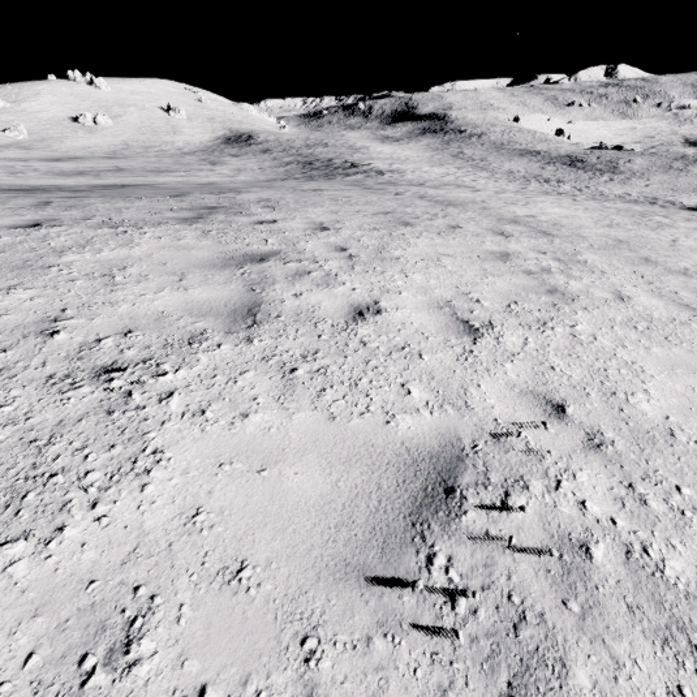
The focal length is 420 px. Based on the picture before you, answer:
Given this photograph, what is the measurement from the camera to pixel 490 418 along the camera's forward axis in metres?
2.88

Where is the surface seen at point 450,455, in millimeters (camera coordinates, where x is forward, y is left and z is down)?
(2502, -629, 659)

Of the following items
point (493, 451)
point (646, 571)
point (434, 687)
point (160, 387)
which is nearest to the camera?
point (434, 687)

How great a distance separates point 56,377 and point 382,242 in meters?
5.15

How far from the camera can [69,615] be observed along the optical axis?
1.54 m

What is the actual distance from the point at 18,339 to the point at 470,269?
529 centimetres

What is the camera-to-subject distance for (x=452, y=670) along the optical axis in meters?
1.46

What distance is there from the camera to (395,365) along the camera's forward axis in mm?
3403

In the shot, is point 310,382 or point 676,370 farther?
point 676,370

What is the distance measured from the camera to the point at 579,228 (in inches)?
483

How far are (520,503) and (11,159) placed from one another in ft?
224

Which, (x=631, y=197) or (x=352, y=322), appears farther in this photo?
(x=631, y=197)

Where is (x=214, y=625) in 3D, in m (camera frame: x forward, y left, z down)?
(1.54, 0.50, 1.04)

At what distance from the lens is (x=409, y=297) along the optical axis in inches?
190

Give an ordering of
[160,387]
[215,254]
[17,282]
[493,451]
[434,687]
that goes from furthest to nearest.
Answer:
[215,254]
[17,282]
[160,387]
[493,451]
[434,687]

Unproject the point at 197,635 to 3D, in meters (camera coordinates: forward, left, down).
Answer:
(1.51, 0.55, 1.05)

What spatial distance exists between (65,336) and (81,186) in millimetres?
21813

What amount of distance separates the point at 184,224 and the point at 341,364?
4.75m

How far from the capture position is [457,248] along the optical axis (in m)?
7.19

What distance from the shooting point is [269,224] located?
7.42 metres

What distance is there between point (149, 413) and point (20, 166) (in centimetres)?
4843

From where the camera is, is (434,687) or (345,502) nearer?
(434,687)

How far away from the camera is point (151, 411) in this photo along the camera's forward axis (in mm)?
2611
